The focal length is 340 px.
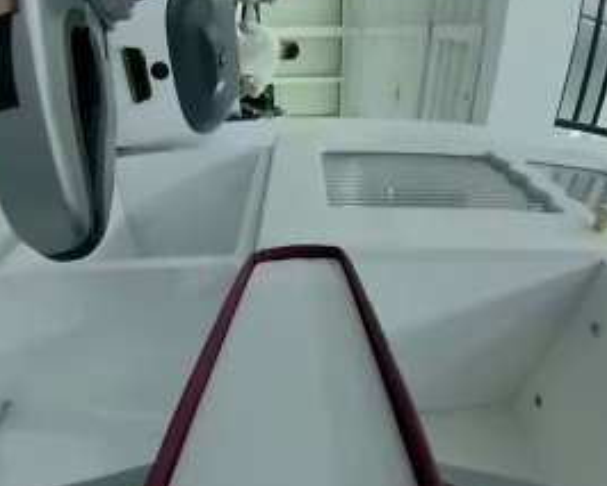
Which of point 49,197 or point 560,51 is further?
point 560,51

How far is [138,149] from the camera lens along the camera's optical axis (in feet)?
3.803

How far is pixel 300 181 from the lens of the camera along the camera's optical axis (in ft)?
1.176

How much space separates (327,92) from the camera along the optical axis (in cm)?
568.4

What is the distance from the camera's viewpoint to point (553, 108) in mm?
1742

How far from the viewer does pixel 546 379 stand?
32.5cm

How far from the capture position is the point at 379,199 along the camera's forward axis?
1.122 ft

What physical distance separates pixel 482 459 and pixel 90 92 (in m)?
0.480

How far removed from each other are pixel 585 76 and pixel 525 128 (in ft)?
2.256

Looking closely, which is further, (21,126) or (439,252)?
(439,252)

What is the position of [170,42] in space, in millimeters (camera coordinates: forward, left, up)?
(883, 364, 564)

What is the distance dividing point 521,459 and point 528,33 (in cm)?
206.6

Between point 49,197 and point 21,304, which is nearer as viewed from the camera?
point 49,197

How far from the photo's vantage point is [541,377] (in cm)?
33.4

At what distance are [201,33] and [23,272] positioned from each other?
895 millimetres

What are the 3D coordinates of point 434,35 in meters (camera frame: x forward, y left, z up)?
(2.582, -1.047, 1.719)

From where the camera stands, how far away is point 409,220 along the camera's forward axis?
0.288 meters
